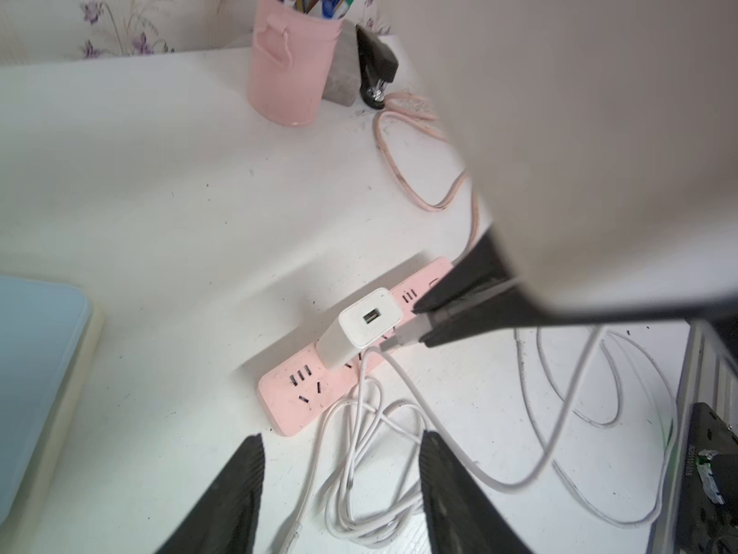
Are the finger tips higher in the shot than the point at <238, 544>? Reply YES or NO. YES.
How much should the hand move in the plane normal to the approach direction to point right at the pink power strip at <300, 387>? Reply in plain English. Aligning the claw with the pink power strip at <300, 387> in the end effector's frame takes 3.3 centimeters to the left and 8.3 centimeters down.
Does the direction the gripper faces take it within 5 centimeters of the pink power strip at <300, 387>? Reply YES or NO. NO
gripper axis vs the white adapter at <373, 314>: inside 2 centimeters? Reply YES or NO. NO
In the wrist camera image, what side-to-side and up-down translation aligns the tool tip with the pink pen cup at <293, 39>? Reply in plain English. Move 5.1 centimeters to the left and 14.2 centimeters up to align with the pink pen cup at <293, 39>.
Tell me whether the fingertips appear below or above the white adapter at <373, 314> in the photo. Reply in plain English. The fingertips appear below the white adapter at <373, 314> in the photo.
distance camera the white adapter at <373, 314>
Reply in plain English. 20.8 centimeters, roughly.
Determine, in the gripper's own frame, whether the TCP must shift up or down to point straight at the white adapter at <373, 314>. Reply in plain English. For pointing at the white adapter at <373, 314>, the required vertical shift in the tool frame is down.
